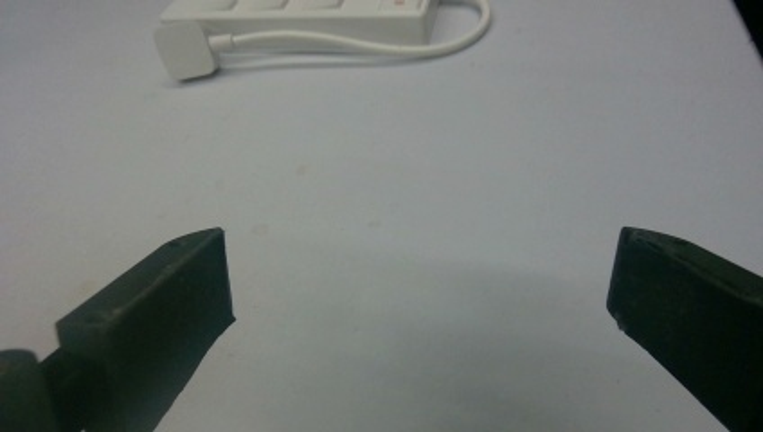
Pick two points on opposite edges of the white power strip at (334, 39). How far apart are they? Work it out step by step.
Physical size ≈ 22.6 cm
Endpoints: (155, 39), (475, 39)
Apparent size = 475 − 155 = 320 px
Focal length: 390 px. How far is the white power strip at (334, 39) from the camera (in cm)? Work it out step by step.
Distance = focal length × physical size ÷ apparent size = 390 × 22.6 ÷ 320 = 27.5 cm
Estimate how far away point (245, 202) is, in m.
0.213
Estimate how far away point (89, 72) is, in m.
0.325
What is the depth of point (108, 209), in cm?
22.2
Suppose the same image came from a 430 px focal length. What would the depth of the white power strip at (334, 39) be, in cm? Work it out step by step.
Distance = focal length × physical size ÷ apparent size = 430 × 22.6 ÷ 320 = 30.4 cm
